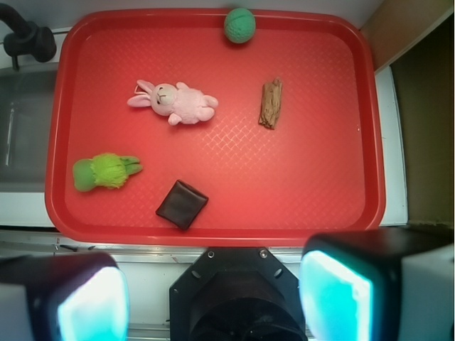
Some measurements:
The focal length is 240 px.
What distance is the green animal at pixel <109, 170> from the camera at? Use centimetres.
Roughly 25.6 cm
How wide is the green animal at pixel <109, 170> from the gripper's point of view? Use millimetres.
Roughly 39 mm
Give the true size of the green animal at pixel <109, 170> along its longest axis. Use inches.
Roughly 3.0 in
